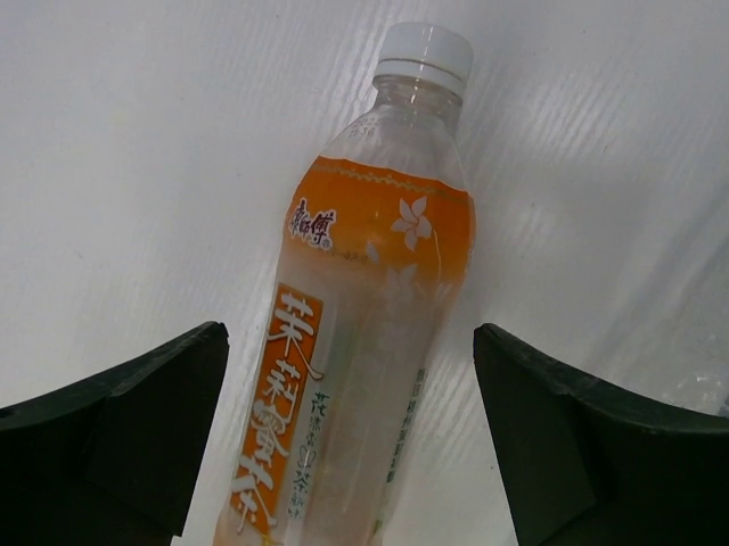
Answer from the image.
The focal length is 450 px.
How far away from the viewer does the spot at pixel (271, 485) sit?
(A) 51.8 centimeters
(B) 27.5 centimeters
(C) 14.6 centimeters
C
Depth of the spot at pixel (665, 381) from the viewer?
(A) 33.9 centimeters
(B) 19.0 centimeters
B
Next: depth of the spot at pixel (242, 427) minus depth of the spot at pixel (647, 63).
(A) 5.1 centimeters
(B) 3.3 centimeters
B
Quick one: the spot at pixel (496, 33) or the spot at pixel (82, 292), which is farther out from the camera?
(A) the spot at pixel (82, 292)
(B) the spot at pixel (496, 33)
A
